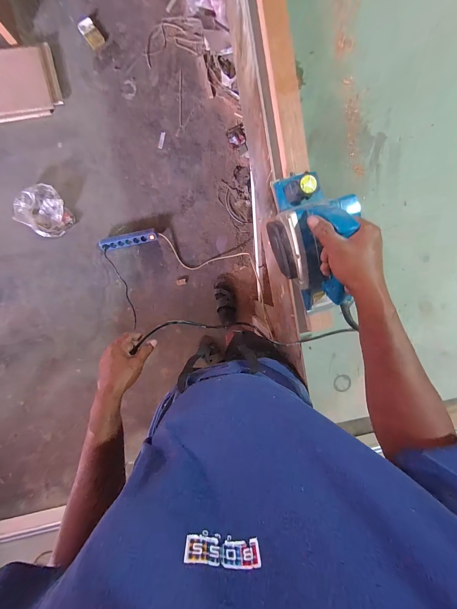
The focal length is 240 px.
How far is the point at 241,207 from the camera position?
1.329 meters

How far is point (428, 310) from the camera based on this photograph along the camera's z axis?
553 millimetres

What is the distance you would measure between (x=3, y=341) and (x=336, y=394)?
171.0 cm

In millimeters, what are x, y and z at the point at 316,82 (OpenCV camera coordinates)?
(187, -473, 502)

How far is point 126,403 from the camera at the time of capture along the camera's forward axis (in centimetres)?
133.6

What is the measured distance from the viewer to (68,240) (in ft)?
4.268

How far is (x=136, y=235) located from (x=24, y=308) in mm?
744

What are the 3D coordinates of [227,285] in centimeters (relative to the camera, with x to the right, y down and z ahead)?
(-0.8, -10.8, 134.4)

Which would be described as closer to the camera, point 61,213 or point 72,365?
point 61,213

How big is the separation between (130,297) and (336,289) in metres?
1.174

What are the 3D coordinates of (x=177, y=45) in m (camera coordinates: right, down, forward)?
(-0.279, -1.412, 1.285)

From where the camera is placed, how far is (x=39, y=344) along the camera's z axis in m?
1.414

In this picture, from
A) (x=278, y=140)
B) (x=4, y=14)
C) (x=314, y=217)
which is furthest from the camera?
(x=4, y=14)

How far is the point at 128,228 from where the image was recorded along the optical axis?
1.320 metres

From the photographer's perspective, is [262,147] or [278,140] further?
[262,147]

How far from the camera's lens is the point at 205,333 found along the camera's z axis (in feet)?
4.404

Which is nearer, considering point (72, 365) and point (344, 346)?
point (344, 346)

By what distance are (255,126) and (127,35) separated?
133.0 centimetres

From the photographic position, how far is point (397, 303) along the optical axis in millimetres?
553

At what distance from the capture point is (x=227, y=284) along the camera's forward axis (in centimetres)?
134.4

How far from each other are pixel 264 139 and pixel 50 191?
50.99 inches

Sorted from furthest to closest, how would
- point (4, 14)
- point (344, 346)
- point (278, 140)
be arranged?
point (4, 14) → point (344, 346) → point (278, 140)

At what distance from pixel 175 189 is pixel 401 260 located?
3.759ft
